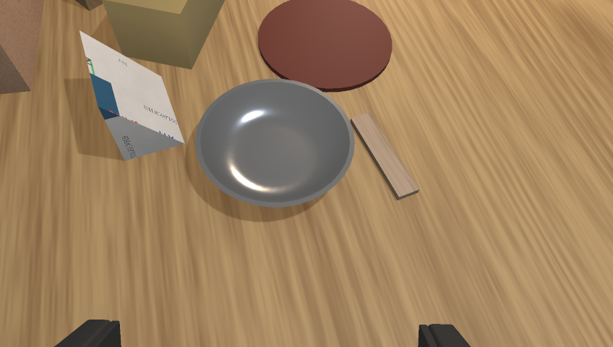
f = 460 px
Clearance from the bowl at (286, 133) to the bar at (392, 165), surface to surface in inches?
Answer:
approximately 0.6 inches
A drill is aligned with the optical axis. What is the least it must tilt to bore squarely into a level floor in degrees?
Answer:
approximately 32°
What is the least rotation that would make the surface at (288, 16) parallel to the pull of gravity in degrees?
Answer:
approximately 90°
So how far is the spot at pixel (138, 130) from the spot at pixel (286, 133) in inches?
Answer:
approximately 3.6 inches
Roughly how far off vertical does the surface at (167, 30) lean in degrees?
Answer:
approximately 0°
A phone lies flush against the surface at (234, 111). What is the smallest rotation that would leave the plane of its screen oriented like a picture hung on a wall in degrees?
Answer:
approximately 47°
